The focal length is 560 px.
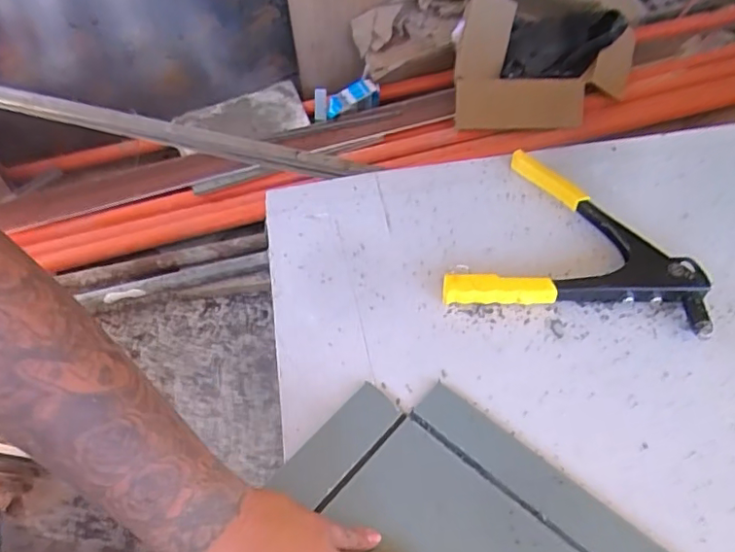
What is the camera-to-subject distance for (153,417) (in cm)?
31.9

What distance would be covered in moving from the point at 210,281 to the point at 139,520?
1385 mm

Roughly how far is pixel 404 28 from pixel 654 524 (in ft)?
6.117

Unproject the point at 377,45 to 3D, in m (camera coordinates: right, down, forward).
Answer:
(0.036, -0.801, 1.960)

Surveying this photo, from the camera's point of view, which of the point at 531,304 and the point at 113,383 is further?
the point at 531,304

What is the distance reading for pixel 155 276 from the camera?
5.428ft

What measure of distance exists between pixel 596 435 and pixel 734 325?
0.186 meters

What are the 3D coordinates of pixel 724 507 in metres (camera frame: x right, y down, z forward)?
(0.279, 0.181, 0.436)

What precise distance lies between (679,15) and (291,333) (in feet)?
7.059

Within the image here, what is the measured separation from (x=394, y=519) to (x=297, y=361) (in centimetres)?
16.5

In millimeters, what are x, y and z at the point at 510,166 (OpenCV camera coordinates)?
(168, -128, 658)

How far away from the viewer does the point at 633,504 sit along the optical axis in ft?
1.446

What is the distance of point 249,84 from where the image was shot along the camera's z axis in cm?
200.1

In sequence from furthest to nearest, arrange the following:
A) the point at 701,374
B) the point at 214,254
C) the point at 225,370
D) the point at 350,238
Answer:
the point at 214,254 > the point at 225,370 > the point at 350,238 > the point at 701,374

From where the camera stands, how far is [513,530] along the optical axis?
0.430 metres

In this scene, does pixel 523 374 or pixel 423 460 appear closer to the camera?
pixel 423 460

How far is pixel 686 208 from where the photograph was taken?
0.619 metres

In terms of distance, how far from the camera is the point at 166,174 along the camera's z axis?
73.98 inches

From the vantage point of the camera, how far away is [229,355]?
1.556m

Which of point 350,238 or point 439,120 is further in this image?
point 439,120

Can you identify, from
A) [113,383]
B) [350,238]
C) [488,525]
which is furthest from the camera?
[350,238]

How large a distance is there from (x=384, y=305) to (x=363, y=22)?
1.601 meters

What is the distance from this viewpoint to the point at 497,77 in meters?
1.771
